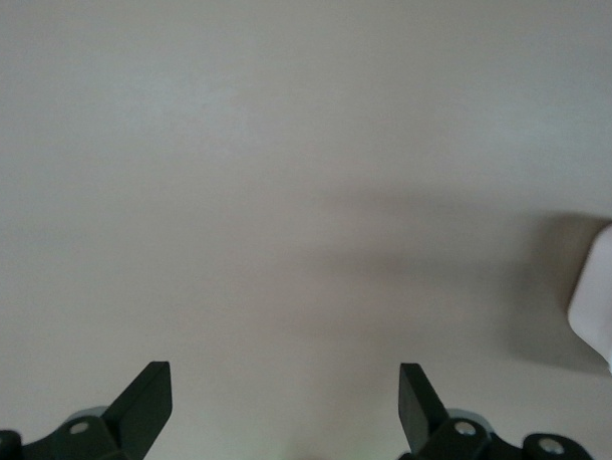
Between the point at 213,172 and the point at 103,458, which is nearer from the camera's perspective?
the point at 103,458

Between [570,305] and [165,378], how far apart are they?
669 millimetres

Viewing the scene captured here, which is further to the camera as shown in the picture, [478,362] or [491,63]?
[478,362]

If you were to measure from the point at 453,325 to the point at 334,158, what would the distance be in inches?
13.13

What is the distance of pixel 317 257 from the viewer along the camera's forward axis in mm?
606

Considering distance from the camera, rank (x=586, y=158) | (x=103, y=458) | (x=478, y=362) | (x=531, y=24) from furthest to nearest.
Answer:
(x=478, y=362), (x=586, y=158), (x=531, y=24), (x=103, y=458)

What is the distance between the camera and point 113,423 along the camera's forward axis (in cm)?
11.4

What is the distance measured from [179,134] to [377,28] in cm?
31.8

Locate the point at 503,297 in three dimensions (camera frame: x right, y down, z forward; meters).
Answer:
(0.317, 0.109, 0.617)

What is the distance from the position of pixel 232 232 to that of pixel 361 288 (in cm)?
22.1

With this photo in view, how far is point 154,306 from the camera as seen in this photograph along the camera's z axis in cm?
62.6

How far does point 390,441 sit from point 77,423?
68.5cm

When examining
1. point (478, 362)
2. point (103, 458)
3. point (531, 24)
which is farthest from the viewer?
point (478, 362)

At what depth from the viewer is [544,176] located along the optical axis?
57.8 cm

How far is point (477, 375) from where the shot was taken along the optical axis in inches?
25.41

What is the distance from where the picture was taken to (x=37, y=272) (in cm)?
61.6

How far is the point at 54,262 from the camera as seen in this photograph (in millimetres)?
612

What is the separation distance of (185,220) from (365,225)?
27.6 cm

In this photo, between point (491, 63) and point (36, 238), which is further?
point (36, 238)

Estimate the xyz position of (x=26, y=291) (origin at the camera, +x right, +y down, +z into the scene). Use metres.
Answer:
(-0.450, 0.099, 0.622)

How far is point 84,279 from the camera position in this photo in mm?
617

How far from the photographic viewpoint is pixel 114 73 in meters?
0.554

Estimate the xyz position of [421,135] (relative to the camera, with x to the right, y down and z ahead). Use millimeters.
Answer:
(169, -138, 567)
